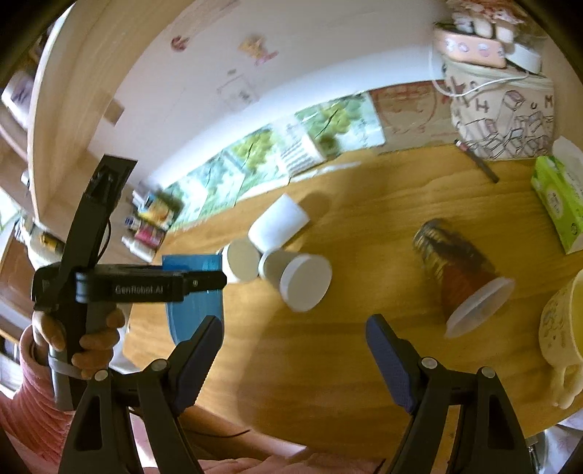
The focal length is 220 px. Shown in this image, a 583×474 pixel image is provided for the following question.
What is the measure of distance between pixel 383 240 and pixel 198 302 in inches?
9.58

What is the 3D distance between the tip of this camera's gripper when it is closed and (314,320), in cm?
16.9

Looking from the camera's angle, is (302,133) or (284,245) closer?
(284,245)

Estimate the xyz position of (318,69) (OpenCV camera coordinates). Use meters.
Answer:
(0.042, -0.338, 0.297)

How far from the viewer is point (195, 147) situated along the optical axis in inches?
19.24

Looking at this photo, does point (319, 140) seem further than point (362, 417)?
Yes

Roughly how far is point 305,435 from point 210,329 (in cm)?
22.8

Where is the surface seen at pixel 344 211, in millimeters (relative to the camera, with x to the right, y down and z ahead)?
(79, -74, 350)

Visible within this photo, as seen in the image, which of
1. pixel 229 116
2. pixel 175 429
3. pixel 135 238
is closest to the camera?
pixel 175 429

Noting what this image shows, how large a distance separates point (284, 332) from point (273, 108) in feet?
1.37

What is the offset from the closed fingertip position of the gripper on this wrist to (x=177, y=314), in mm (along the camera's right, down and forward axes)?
(-118, 20, 67)

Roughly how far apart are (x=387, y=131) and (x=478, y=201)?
9.50 inches

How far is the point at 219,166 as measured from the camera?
0.54 m

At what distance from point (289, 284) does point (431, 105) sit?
43.2cm

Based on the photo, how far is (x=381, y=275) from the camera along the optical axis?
272 millimetres

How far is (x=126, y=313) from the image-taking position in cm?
64.9

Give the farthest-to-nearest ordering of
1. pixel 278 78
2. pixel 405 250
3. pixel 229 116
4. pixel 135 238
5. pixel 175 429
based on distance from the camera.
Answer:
1. pixel 135 238
2. pixel 229 116
3. pixel 278 78
4. pixel 405 250
5. pixel 175 429

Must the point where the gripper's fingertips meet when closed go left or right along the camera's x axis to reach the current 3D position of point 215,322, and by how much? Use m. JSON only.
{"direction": "left", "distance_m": 0.041}

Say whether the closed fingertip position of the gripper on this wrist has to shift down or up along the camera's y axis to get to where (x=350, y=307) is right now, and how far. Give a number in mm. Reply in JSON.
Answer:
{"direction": "down", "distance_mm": 26}

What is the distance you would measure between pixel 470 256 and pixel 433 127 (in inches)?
12.81

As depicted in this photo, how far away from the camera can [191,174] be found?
22.69 inches

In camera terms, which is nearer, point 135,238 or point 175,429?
point 175,429

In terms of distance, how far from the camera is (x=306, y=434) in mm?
216

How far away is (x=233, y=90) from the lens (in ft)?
1.15

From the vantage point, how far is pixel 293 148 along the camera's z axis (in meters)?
0.40

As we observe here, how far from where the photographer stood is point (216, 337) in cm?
10.5

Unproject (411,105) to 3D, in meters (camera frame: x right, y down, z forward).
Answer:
(0.228, -0.296, 0.322)
